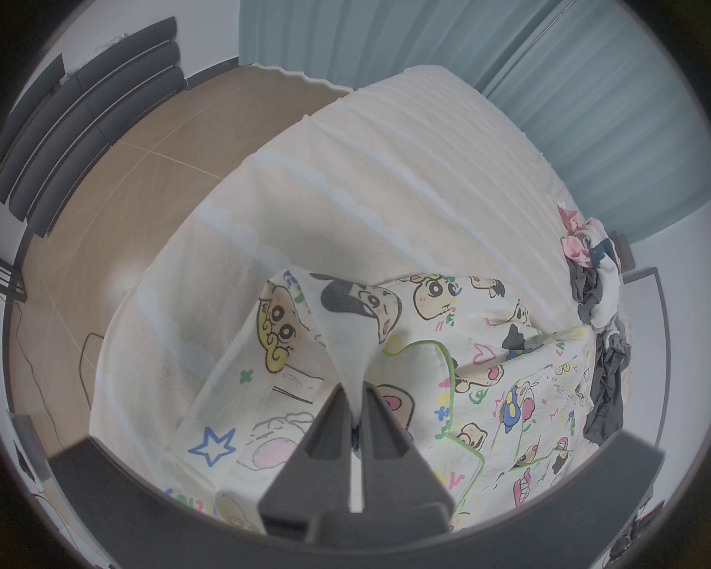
What is the distance between the camera and point <316, 122>?
[A] 0.18 m
[B] 0.32 m
[C] 0.57 m
[D] 1.02 m
A

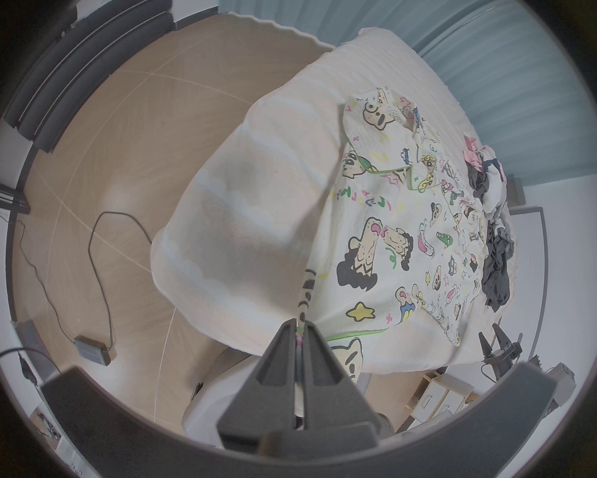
What is the distance between the camera and point <207, 167>?
[A] 0.15 m
[B] 0.23 m
[C] 0.35 m
[D] 0.09 m
A

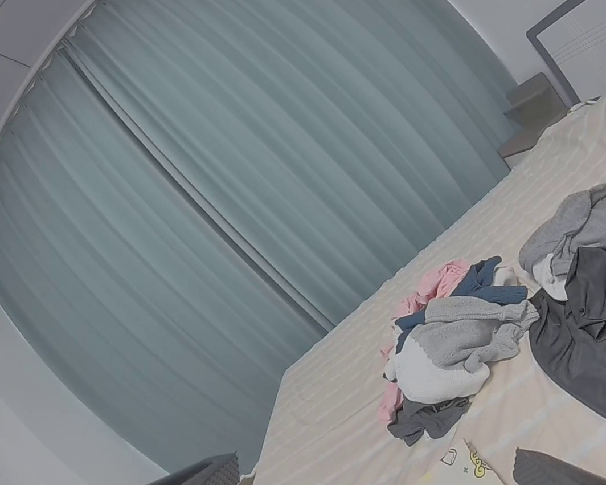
What is the distance between the camera and point <191, 244>?
[A] 5.82 m
[B] 1.55 m
[C] 0.80 m
[D] 3.00 m
B

